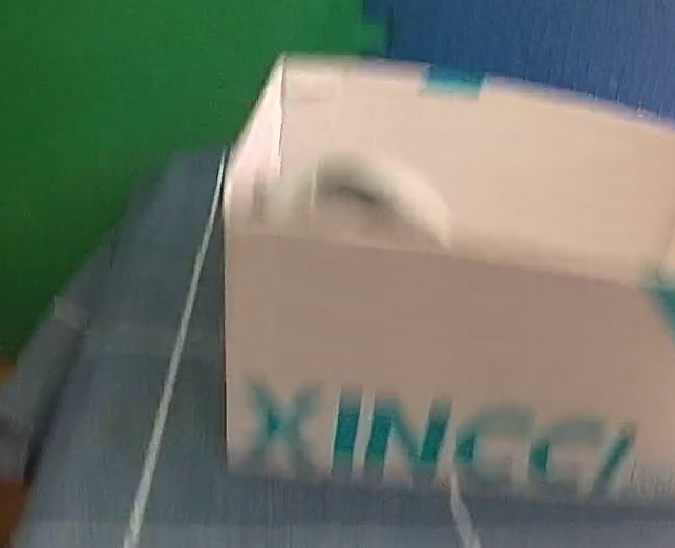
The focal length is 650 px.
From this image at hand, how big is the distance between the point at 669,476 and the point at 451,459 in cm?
10.4

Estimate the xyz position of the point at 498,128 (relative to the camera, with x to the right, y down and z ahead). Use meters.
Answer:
(0.106, -0.096, 0.403)

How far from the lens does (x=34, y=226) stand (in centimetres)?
62.1

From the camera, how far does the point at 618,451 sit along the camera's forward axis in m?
0.242

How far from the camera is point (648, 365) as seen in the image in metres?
0.219

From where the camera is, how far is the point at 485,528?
0.239 m

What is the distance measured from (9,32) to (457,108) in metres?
0.413

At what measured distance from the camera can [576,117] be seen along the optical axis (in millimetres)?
396

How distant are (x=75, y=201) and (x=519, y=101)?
17.28 inches

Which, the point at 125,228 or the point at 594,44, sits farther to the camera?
the point at 594,44

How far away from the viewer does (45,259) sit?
64.2 cm

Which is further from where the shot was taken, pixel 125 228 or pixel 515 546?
pixel 125 228

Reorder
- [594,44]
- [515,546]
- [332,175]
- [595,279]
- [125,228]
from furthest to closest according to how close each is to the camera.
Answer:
[594,44]
[125,228]
[332,175]
[515,546]
[595,279]

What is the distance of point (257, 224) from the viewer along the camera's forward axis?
201mm

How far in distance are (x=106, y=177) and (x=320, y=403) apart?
45.2 cm

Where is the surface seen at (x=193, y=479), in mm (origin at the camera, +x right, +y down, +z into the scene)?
(-57, 83, 246)

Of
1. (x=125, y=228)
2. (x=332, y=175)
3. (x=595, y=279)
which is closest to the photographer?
(x=595, y=279)

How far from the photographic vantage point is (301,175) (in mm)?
419

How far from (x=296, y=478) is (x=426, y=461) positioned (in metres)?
0.054

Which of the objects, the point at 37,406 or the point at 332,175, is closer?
the point at 332,175

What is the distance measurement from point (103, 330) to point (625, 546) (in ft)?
0.915

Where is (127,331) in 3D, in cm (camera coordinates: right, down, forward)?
(-11.0, 2.9, 32.6)

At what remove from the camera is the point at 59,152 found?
0.586 meters
